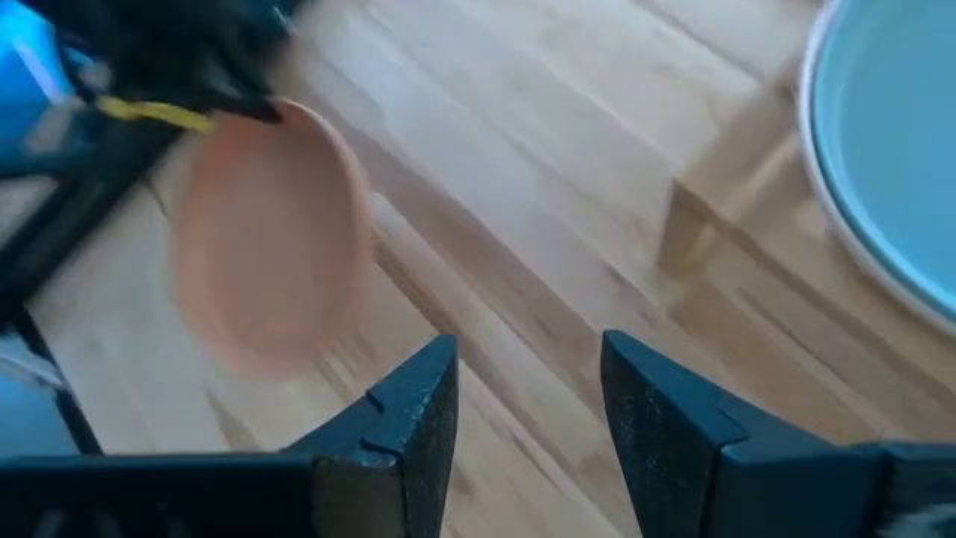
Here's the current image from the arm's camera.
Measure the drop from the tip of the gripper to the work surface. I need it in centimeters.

The drop is 26.1 cm.

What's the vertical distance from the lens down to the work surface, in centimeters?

The camera is at 37.1 cm.

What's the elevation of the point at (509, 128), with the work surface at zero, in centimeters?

Its height is 0.0 cm.

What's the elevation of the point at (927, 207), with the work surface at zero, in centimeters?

It's 18.2 cm up.

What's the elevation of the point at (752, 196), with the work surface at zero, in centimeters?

It's 16.8 cm up.

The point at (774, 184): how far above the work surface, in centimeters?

It's 16.9 cm up.

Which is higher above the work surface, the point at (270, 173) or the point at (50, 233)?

It's the point at (270, 173).

